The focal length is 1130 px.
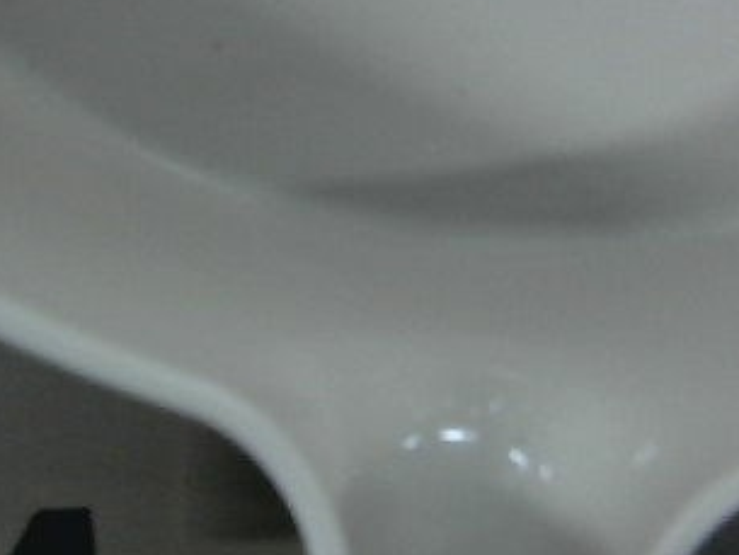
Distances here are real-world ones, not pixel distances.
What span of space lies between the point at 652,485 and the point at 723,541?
0.189ft

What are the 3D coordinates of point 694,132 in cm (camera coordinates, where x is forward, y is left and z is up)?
(16.1, -4.6, 2.1)

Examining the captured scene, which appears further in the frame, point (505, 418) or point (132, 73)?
point (132, 73)

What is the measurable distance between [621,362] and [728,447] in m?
0.02

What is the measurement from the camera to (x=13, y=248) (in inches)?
4.43

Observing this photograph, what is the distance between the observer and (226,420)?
0.12m

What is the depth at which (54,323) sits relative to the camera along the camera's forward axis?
0.10 m

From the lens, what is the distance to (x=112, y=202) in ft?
0.46

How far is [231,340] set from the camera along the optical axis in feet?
0.41

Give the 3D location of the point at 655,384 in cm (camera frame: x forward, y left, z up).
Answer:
(13.0, -3.3, -1.2)

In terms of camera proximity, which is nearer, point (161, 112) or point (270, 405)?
point (270, 405)

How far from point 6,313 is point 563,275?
3.04 inches

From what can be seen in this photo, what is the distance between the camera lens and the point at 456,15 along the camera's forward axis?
15.5 centimetres

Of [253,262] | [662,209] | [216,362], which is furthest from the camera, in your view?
[662,209]

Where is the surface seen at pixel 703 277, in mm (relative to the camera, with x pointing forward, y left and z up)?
(151, -44, 0)

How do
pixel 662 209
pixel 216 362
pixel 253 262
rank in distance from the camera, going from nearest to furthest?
pixel 216 362, pixel 253 262, pixel 662 209

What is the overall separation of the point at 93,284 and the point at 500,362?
0.155ft

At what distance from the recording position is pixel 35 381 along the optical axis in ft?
0.53

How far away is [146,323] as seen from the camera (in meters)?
0.12

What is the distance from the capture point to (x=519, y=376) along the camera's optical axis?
131 mm

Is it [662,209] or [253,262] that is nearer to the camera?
[253,262]

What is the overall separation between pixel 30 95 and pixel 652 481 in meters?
0.09

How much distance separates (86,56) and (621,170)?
0.08 meters
